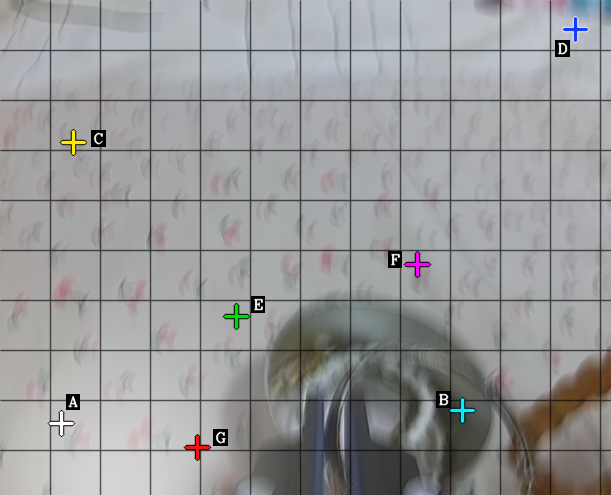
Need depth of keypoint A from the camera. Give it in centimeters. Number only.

17.4

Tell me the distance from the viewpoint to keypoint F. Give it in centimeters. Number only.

29.1

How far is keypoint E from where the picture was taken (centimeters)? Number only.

24.2

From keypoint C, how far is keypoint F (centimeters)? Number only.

26.7

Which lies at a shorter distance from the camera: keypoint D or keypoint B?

keypoint B

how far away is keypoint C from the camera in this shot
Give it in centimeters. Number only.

31.8

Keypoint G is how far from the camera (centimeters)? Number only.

18.4

